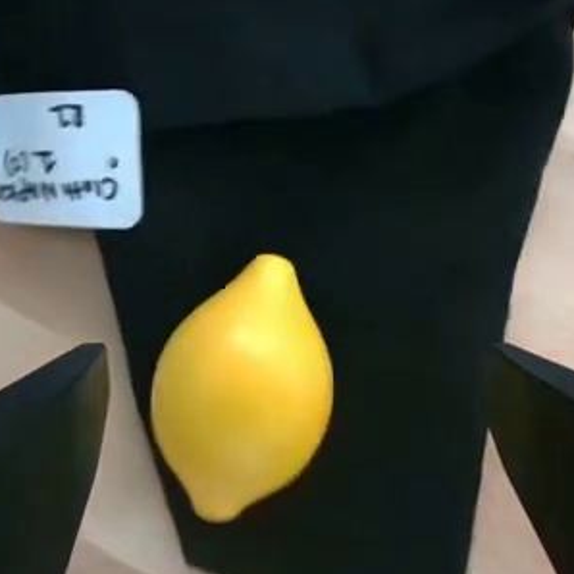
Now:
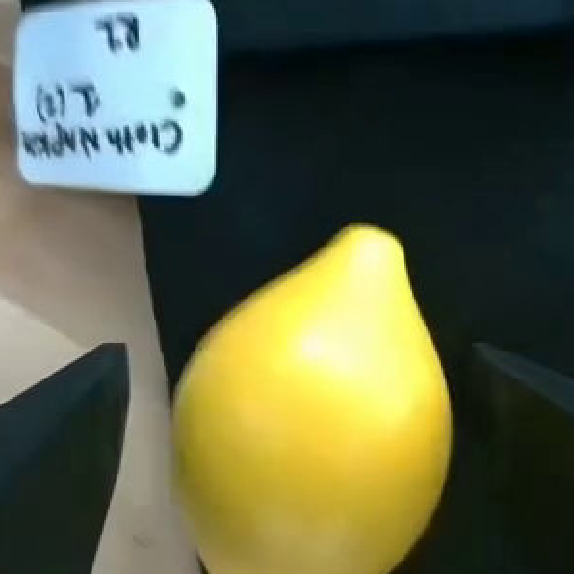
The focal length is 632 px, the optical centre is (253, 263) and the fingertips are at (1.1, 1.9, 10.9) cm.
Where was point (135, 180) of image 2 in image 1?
[84, 219]
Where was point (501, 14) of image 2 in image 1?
[332, 102]
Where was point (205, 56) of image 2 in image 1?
[133, 136]
